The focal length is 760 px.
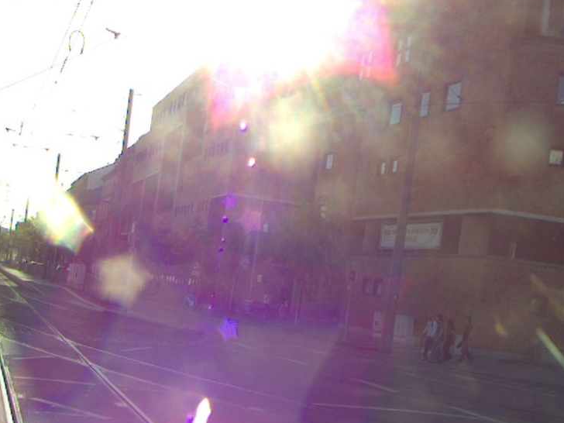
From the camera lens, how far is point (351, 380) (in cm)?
1508

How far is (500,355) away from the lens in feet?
117

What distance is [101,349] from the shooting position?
46.5 ft

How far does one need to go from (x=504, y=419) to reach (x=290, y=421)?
15.5ft

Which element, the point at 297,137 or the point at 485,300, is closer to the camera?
the point at 485,300

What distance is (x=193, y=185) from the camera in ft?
228

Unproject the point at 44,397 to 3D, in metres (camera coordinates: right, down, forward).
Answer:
(-2.66, 2.00, 8.20)

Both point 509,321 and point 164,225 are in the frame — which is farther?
point 164,225

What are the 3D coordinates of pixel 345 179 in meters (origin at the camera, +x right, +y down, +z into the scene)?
(3.92, -1.91, 49.72)

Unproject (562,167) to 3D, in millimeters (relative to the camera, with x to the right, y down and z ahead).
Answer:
(12684, -1823, 36670)

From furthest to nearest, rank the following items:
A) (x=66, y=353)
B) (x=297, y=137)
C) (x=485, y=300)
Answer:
(x=297, y=137), (x=485, y=300), (x=66, y=353)

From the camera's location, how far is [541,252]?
42.7 meters

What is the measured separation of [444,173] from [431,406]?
2808cm

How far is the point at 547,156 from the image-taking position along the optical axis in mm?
36533

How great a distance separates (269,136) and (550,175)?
2733 cm

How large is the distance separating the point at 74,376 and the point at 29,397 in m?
2.01

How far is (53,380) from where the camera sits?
31.3 feet

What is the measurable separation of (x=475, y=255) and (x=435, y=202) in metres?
4.30

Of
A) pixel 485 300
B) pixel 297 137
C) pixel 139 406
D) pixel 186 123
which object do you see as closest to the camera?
pixel 139 406

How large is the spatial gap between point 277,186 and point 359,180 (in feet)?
45.6

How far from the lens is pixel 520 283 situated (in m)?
35.9

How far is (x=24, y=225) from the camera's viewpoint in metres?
71.2

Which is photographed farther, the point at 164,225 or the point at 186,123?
the point at 186,123
